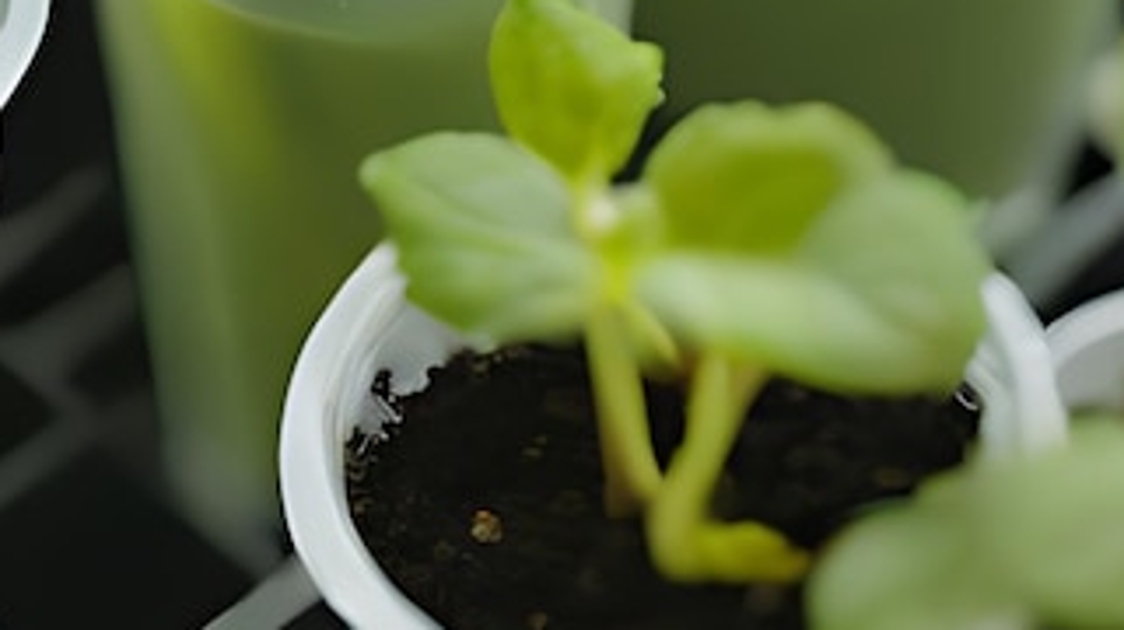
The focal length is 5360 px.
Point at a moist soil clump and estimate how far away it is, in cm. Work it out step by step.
Position in the image: (586, 568)
Edges: (355, 519), (957, 463)
Size in pixels = √((957 - 355)² + (519 - 463)²) = 605 px
Physical size ≈ 5.2 cm
Distance from the camera = focal length × physical size / size in pixels = 5360 × 5.2 / 605 = 46.1 cm
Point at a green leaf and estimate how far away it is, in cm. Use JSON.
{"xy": [1066, 551], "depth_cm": 39.5}
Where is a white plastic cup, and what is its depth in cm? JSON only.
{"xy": [295, 43], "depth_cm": 51.4}
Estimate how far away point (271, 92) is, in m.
0.52
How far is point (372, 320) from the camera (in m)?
0.48
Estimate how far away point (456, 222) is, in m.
0.43
